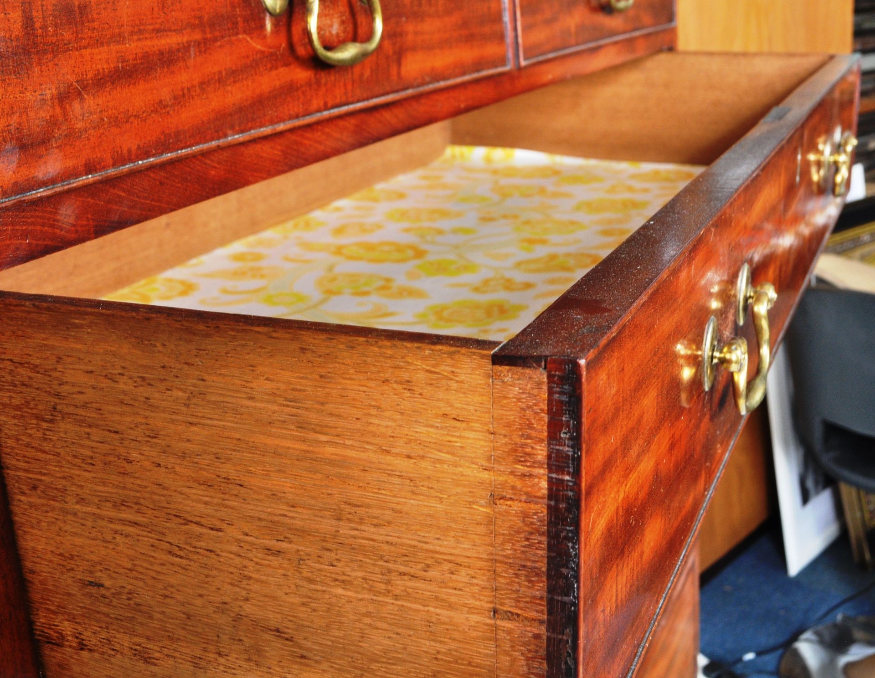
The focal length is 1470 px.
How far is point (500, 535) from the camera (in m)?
0.54
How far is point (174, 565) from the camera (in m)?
0.61
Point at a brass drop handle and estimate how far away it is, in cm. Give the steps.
Pixel: (760, 328)
Edge pixels: (746, 263), (759, 405)
Span in pixels = √((759 - 746)² + (405 - 263)²) = 143 px
Actual span ≈ 7.0 cm
Depth = focal length × actual span / span in pixels = 1470 × 7.0 / 143 = 72.0 cm
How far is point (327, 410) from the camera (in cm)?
55.7
